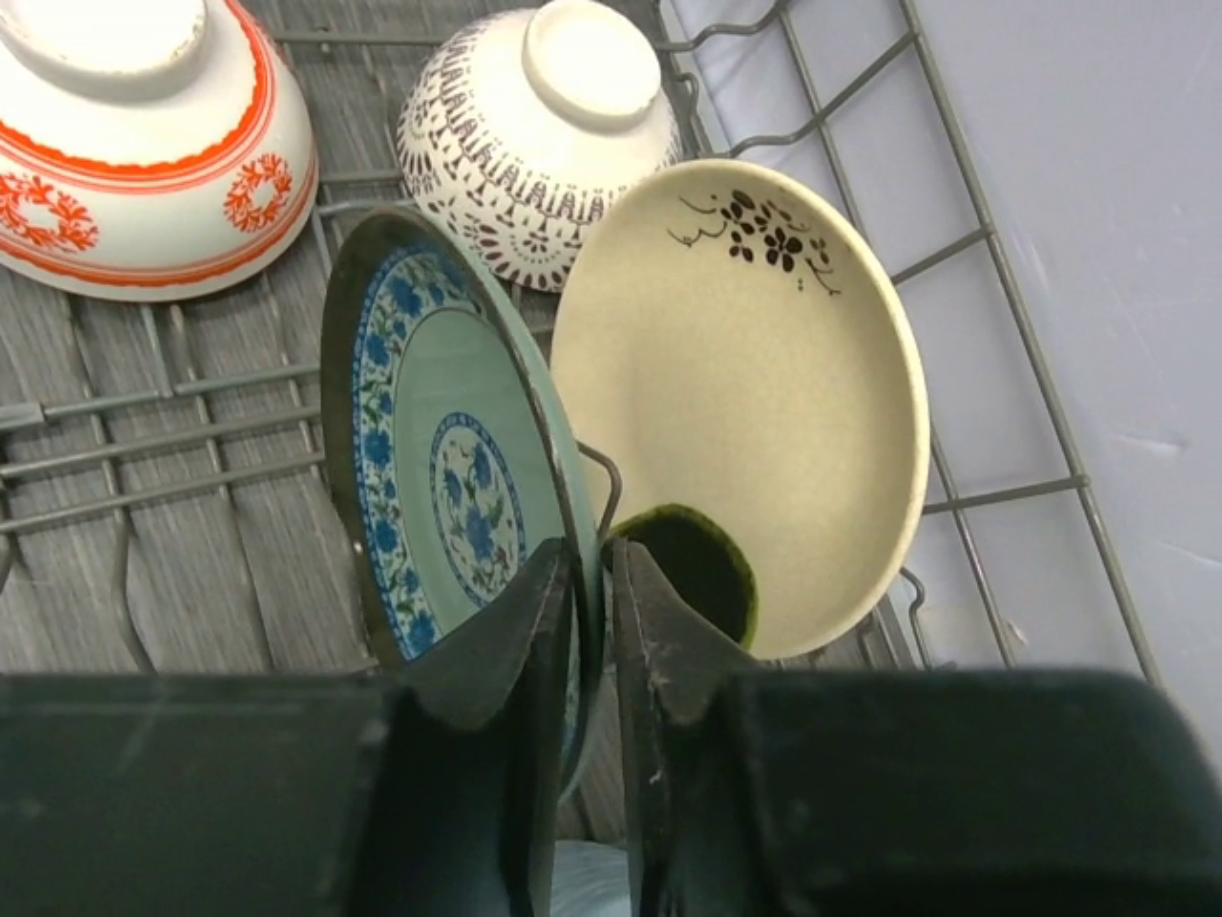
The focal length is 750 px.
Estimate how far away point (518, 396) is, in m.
0.170
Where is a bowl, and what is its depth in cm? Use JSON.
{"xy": [159, 161], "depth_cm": 19.9}
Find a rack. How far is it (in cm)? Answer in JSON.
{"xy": [172, 539], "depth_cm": 22.9}
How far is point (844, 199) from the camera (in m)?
0.336
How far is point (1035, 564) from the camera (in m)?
0.307
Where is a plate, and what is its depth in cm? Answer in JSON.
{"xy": [736, 358], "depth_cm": 23.1}
